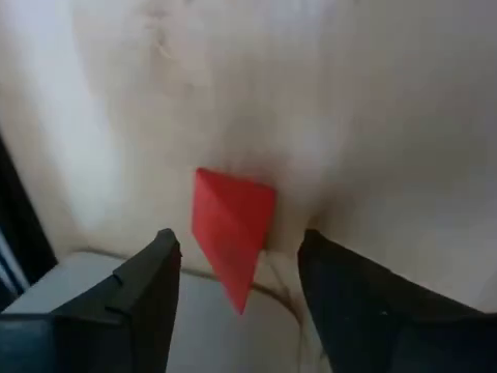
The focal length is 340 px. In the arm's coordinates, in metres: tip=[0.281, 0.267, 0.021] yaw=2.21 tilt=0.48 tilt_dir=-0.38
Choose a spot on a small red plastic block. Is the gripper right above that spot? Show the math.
Small red plastic block: at (232, 235)
Where the gripper would land: (238, 247)
Gap right in the picture ≈ -0.001 m
Gap up in the picture ≈ 0.006 m
Picture right, in the arm's axes = (cos(yaw), sin(yaw)) = (cos(2.21), sin(2.21)) = (-0.597, 0.803)
Picture up, in the arm's axes = (-sin(yaw), cos(yaw)) = (-0.803, -0.597)
Move = gap right * picture right + gap up * picture up = -0.001 * (-0.597, 0.803) + 0.006 * (-0.803, -0.597) = (-0.004, -0.004) m
New position = tip + move = (0.281, 0.267) + (-0.004, -0.004) = (0.277, 0.263) m
Length of the move = sqrt((-0.004)^2 + (-0.004)^2) = 0.006 m
Lined up (within 0.02 m)? 0.006 < 0.02, so yes
